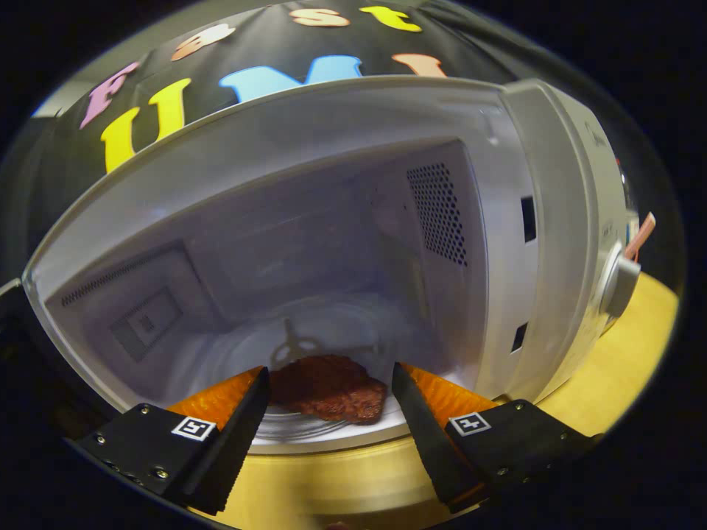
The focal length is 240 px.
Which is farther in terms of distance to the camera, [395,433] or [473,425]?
[395,433]

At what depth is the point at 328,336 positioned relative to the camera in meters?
0.22

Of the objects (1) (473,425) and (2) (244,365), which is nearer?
(1) (473,425)

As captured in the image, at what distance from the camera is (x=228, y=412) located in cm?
7.6

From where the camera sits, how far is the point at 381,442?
11.9 centimetres

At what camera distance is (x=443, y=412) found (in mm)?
79

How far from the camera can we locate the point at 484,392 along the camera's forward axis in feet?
0.36

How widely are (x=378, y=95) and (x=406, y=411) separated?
0.16 meters

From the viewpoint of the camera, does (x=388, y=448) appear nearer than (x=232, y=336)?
Yes

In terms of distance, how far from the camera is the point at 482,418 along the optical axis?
0.06 metres

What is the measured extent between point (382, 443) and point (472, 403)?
0.268ft

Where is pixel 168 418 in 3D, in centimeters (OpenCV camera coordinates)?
(-6.9, 6.8, 5.2)

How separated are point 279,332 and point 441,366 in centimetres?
17.5

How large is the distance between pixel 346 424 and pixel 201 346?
0.20 meters

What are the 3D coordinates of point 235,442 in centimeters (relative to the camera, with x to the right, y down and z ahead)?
(-4.6, 8.3, 6.2)

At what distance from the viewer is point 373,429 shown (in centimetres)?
11.2

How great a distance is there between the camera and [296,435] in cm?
11.7

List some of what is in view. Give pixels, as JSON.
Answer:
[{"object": "glass turntable", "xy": [325, 334]}, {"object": "wooden table", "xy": [619, 367]}, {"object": "open microwave", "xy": [516, 220]}]
